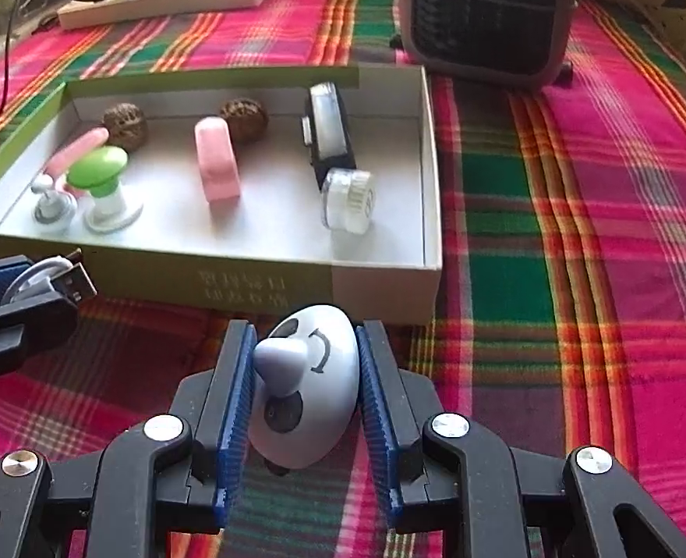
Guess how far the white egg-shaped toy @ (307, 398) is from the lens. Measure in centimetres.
10.8cm.

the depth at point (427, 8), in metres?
0.270m.

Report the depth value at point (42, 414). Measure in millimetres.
163mm.

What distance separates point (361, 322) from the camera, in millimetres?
186mm.

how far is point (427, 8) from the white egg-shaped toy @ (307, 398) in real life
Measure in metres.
0.264m.

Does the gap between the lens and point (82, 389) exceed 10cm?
Yes.

